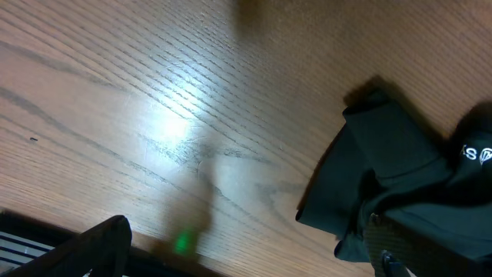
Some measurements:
> how far ahead of the gripper tips is the black cloth at (387,172) along its axis
Looks like 99mm.
> Which way must you shift to be aligned with the black cloth at (387,172): left or right?
I'd say right.
